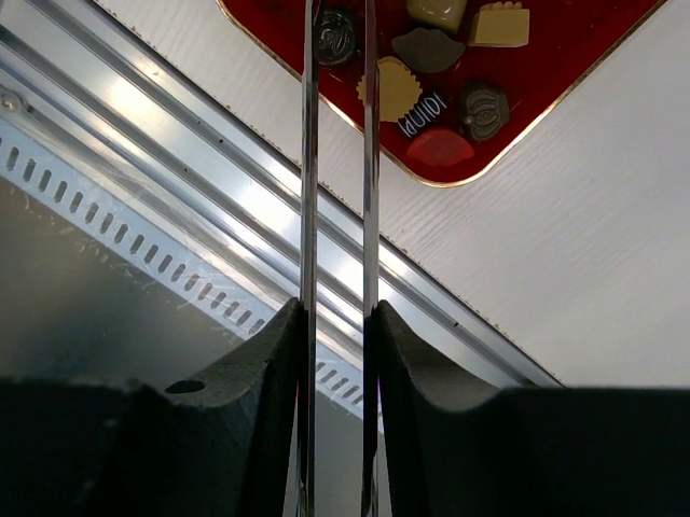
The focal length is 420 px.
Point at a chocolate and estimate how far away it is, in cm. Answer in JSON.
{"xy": [485, 110], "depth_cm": 20.3}
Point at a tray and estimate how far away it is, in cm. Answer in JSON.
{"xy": [574, 32], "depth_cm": 19.6}
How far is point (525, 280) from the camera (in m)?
0.265
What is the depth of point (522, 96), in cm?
21.1
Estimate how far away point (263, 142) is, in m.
0.241
